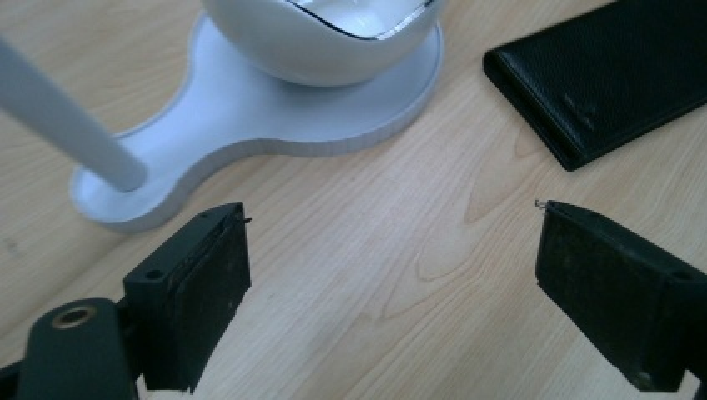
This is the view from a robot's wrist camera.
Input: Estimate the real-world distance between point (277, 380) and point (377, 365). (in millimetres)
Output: Roughly 48 millimetres
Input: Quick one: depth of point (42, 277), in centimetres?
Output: Roughly 18.9 centimetres
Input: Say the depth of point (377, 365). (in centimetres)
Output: Roughly 17.2 centimetres
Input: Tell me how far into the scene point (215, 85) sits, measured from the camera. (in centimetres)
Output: Roughly 22.6 centimetres
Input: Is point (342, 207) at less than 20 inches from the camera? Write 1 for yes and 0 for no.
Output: 1
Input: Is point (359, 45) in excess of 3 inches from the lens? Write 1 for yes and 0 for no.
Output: 1
